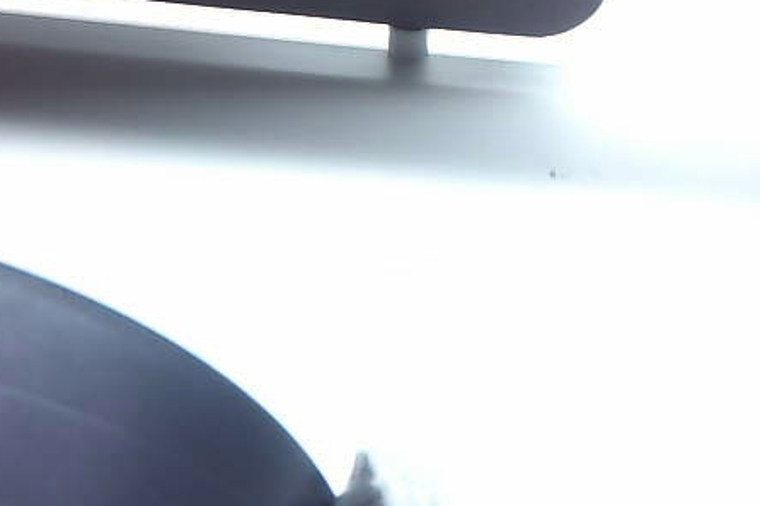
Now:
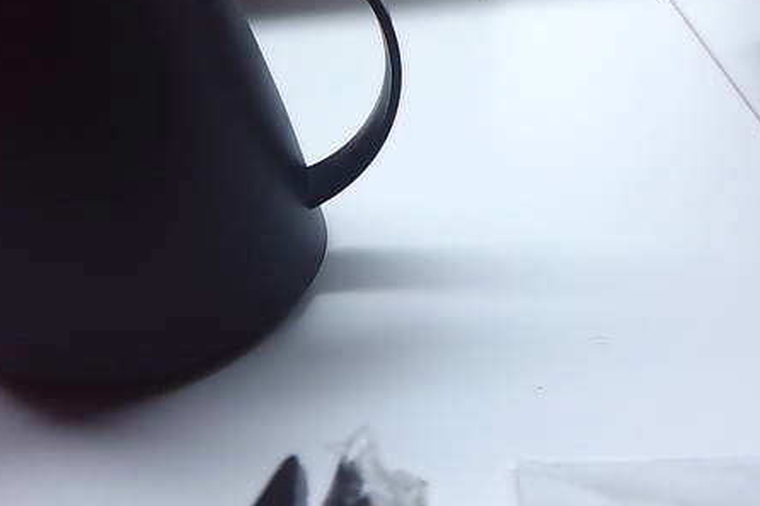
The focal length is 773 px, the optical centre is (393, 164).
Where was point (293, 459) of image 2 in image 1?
out of view
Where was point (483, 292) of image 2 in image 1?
out of view
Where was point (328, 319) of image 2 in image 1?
out of view
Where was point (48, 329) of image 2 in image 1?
out of view
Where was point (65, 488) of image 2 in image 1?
out of view
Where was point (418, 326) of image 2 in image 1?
out of view
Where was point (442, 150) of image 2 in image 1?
out of view
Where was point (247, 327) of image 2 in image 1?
out of view
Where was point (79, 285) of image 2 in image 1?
out of view
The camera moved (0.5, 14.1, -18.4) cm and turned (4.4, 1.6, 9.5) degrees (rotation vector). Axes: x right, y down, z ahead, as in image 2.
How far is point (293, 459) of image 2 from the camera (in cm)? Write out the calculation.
In image 1: out of view, so can't triangulate
Estimated depth ≈ 25.3 cm
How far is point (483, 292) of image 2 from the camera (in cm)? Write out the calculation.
In image 1: out of view, so can't triangulate
Estimated depth ≈ 30.7 cm
